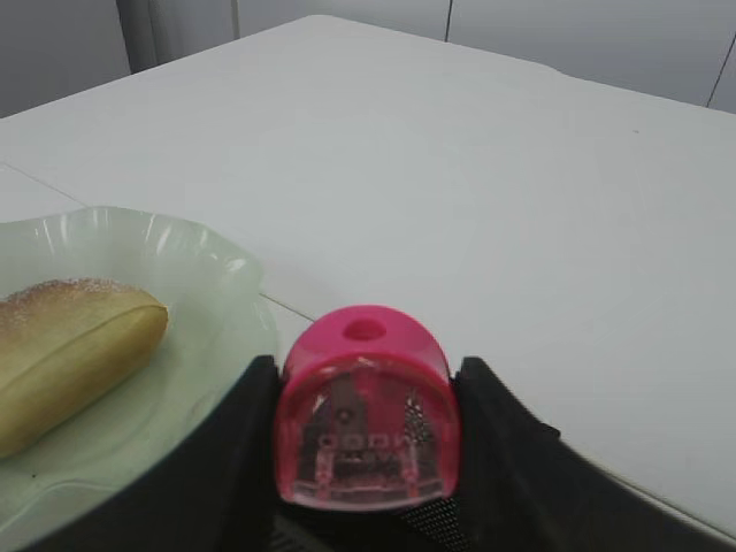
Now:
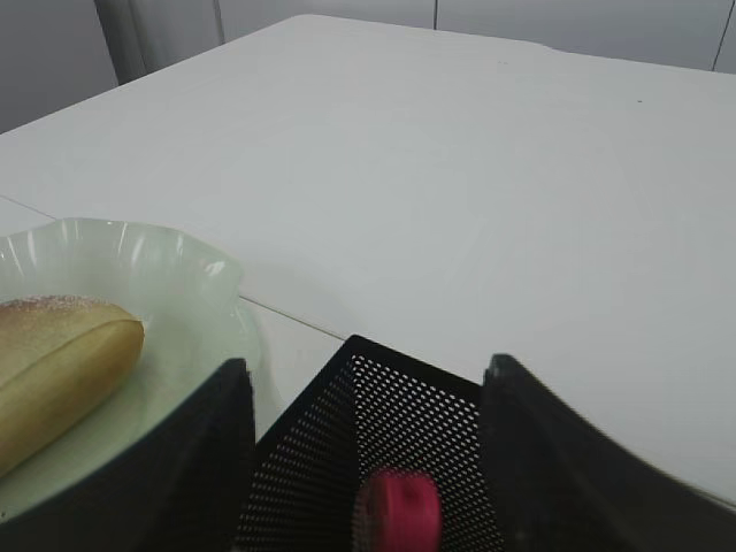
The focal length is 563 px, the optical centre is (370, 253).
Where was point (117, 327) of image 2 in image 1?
[146, 312]
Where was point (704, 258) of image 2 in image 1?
[683, 287]
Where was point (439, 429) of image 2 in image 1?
moved
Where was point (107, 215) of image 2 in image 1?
[127, 202]
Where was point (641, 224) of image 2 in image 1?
[628, 251]
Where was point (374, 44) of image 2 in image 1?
[387, 53]
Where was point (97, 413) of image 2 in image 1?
[119, 389]
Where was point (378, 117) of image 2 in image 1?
[388, 127]
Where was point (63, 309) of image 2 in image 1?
[99, 292]
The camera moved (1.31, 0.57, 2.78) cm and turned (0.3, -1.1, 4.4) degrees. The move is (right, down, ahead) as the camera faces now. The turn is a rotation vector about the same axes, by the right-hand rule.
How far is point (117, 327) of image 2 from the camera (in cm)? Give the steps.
In image 1: (146, 312)
Lens distortion: small
With the camera's turn undone = (146, 312) rotated by (-0.3, 1.1, -4.4) degrees = (164, 331)
Shift in x = 164 − 117 = 47 px
Pixels from centre = 164 − 370 = -206 px
Depth = (focal length × move right − pixels from centre × move ahead) / shift = (563 × 1.31 − (-206) × 2.78) / 47 = (737.53 − (-572.68)) / 47 = 1310.21 / 47 = 27.9 cm
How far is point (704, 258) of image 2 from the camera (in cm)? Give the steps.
In image 1: (683, 287)
Lens distortion: small
With the camera's turn undone = (683, 287) rotated by (-0.3, 1.1, -4.4) degrees = (699, 266)
Shift in y = 266 − 258 = 8 px, too small to triangulate
Depth by eye ≈ 39.0 cm
